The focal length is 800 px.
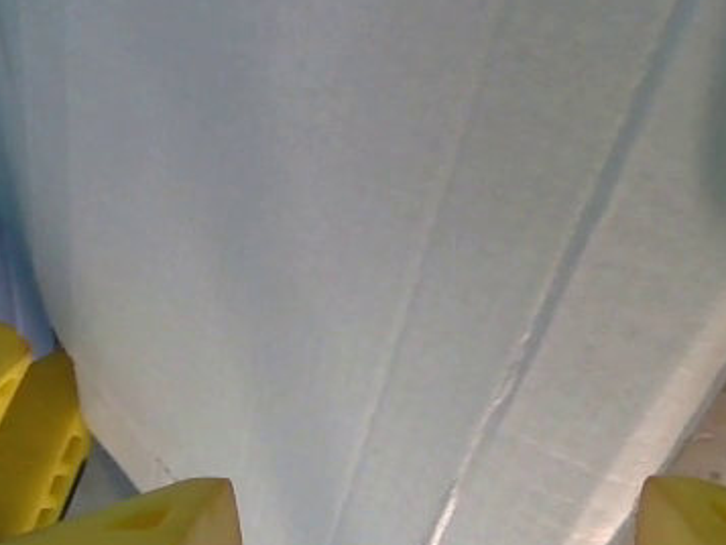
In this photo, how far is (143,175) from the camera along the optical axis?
19.7 centimetres

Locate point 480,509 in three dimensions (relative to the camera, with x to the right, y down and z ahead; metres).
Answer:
(0.022, 0.044, 0.149)

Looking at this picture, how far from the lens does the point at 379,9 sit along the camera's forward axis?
0.404 feet

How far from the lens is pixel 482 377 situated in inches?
5.33

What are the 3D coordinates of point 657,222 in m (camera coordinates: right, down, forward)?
(0.039, -0.007, 0.103)

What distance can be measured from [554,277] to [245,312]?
8.6cm

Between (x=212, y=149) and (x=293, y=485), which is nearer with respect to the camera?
(x=212, y=149)

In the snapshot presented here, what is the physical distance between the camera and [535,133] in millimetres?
111

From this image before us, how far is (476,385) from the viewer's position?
0.450 ft

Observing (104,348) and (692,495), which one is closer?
(692,495)

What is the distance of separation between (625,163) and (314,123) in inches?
2.40

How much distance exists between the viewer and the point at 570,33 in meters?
0.102

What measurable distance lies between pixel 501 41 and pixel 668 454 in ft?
0.212

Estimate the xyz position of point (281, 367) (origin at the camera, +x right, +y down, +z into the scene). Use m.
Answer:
(-0.018, 0.021, 0.180)

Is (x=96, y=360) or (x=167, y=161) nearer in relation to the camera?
(x=167, y=161)

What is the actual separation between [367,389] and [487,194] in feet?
0.183

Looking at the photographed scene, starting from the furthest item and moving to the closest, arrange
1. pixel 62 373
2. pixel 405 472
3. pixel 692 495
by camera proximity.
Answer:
pixel 62 373 > pixel 405 472 > pixel 692 495

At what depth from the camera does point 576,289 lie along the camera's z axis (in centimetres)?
11.6

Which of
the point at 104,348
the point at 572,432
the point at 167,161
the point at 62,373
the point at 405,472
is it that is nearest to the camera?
the point at 572,432

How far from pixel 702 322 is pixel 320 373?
0.286 feet

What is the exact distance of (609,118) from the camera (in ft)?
0.335

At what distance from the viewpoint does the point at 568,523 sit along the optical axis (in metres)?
0.135
